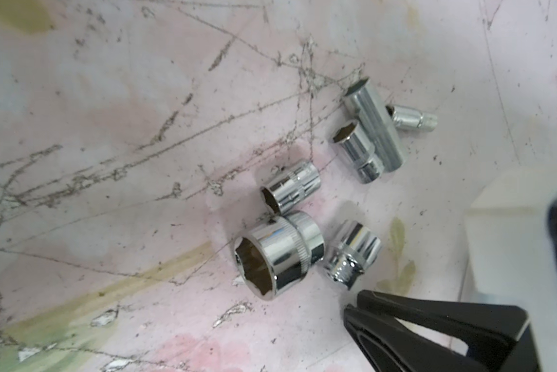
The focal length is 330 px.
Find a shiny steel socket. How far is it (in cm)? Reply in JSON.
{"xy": [278, 249], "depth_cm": 13.6}
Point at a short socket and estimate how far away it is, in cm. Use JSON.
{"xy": [353, 253], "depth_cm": 17.9}
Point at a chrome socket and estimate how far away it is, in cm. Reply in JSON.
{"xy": [362, 100], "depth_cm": 16.4}
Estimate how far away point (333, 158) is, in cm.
17.8
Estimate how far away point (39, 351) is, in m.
0.128
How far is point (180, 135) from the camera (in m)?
0.140
